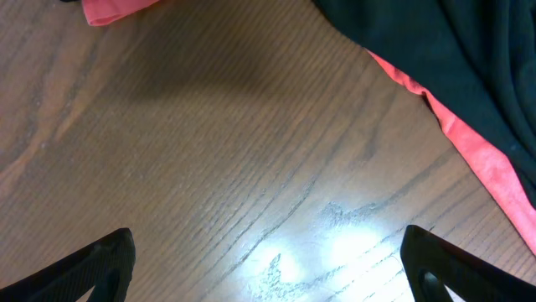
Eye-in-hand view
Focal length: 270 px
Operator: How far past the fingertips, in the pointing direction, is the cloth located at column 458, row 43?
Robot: approx. 4.8 inches
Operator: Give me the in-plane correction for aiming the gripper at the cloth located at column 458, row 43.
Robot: right by 5.1 inches / up by 2.4 inches
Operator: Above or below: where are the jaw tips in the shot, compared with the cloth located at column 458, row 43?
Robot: below
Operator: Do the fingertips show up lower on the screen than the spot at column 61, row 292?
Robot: no
